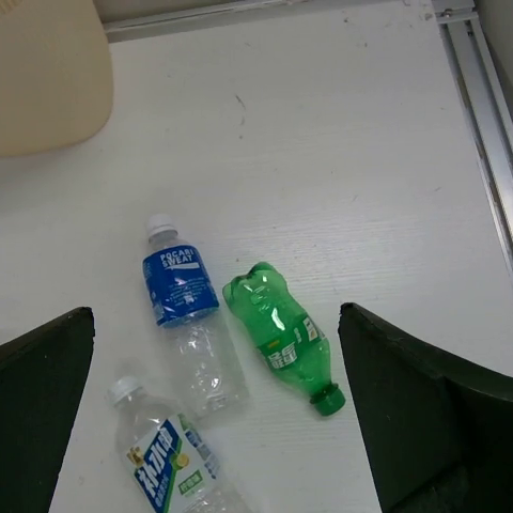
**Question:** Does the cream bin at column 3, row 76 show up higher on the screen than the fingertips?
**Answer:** Yes.

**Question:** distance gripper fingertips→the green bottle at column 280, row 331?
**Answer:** 25.3 cm.

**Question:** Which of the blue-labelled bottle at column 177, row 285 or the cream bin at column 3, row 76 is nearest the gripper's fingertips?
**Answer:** The blue-labelled bottle.

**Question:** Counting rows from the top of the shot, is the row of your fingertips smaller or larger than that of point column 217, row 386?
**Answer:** Smaller.

